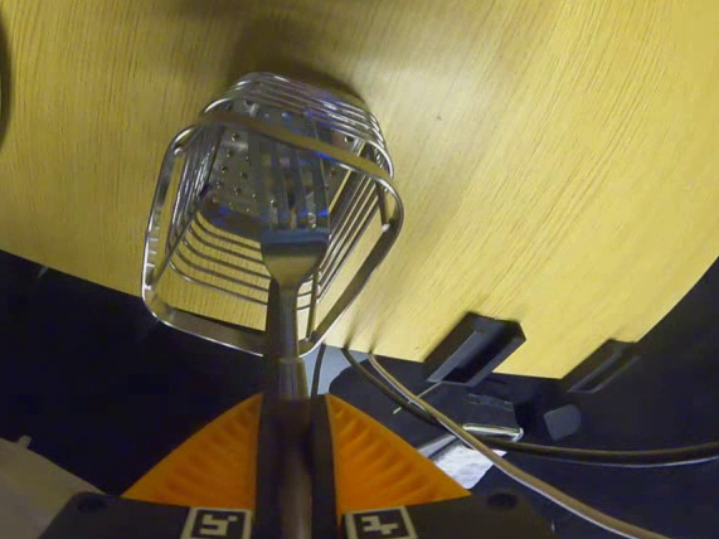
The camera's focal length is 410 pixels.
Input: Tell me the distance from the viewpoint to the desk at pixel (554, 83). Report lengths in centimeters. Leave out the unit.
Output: 18.4
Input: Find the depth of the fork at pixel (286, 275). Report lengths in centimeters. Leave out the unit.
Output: 15.1
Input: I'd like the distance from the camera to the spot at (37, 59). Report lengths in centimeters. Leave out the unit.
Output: 14.9
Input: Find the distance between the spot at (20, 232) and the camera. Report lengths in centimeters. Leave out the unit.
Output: 23.4
